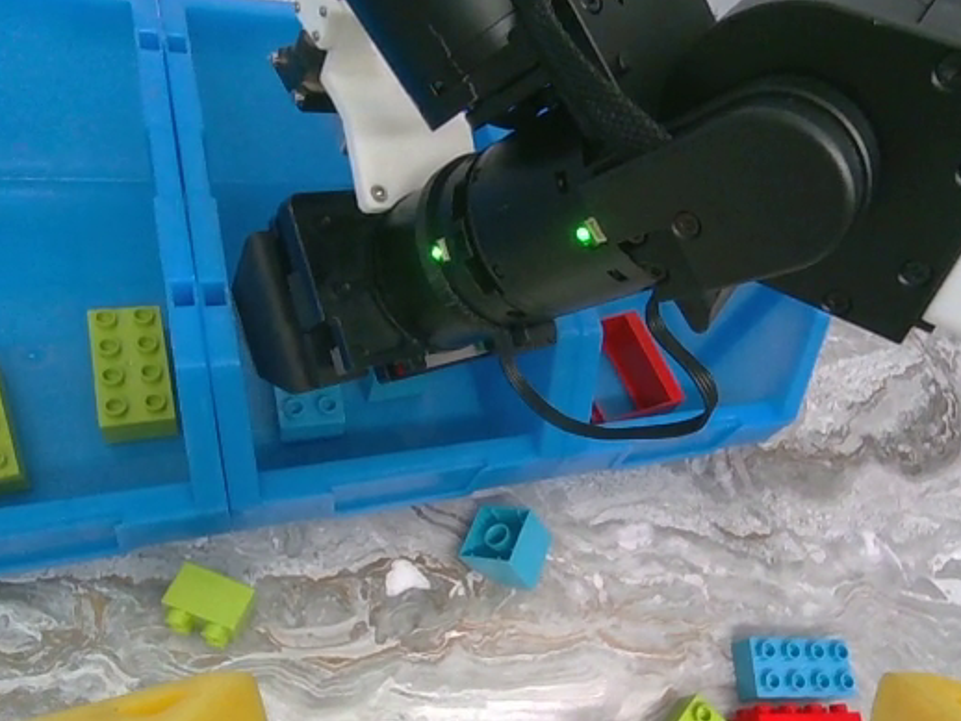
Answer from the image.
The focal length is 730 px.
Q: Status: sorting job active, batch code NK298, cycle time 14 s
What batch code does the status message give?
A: NK298
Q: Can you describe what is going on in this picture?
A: A black robot arm reaches over a row of blue plastic bins, some of which have toy building bricks in them. More bricks in green, blue and red lie on a marble-patterned surface in front of the bins. Yellow shapes poke in at the bottom corners, probably the tips of the gripper holding the camera.
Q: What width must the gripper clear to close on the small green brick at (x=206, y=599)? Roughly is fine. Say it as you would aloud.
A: three centimetres
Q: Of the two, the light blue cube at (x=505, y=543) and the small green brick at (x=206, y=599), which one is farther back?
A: the light blue cube
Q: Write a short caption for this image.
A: Robot arm over bins of toy bricks
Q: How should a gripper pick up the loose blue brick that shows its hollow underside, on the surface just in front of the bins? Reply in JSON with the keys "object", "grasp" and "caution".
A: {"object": "blue toy brick with its hollow side showing", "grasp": "close the fingers gently on two opposite outer walls", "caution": "keep clear of the bin edge and the other robot arm"}
